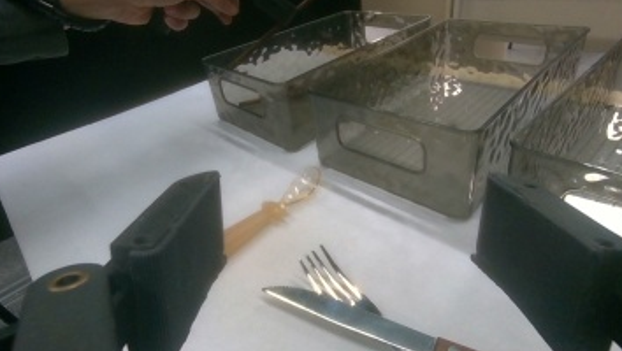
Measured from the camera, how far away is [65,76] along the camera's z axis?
0.94 m

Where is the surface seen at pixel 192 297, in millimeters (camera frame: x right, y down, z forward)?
(-25, 26, 81)

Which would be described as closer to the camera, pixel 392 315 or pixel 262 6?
pixel 392 315

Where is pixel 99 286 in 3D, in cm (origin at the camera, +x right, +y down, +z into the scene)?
(-3.4, 1.8, 6.2)

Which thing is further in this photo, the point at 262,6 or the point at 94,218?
the point at 262,6

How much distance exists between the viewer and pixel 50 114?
956 millimetres

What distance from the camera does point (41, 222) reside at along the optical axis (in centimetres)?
35.3

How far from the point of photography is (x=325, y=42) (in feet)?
1.89

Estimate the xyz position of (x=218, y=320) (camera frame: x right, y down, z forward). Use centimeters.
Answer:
(-5.8, 9.1, 24.0)

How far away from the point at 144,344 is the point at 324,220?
0.783 feet

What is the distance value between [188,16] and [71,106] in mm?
761

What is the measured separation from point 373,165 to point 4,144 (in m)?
1.02

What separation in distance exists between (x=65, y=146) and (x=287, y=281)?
0.38m

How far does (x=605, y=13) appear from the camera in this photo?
1.21 meters

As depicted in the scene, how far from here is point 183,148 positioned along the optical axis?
0.44 meters

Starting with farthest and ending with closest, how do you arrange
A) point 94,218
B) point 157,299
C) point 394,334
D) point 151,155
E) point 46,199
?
1. point 151,155
2. point 46,199
3. point 94,218
4. point 394,334
5. point 157,299

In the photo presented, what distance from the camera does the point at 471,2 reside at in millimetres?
1461

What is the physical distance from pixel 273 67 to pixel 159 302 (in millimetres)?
487

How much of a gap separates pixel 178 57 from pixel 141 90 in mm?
142

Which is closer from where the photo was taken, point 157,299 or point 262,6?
point 157,299

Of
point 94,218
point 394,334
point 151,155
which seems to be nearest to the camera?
point 394,334

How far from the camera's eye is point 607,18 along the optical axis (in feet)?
3.98

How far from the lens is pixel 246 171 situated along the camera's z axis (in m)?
0.38
